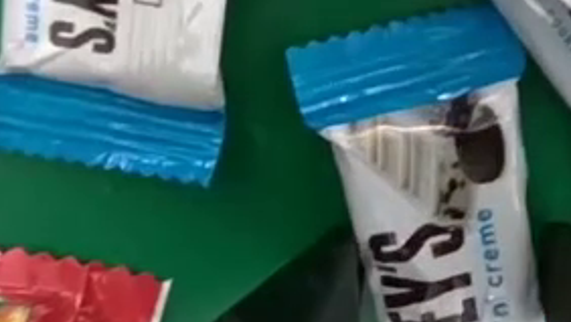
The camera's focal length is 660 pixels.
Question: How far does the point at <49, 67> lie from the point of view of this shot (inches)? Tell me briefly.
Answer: 3.7 in or so.

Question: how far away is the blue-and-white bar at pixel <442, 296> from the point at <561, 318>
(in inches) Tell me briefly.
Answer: 0.7 in or so.

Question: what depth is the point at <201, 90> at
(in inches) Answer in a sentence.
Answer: It's roughly 3.6 in from the lens.

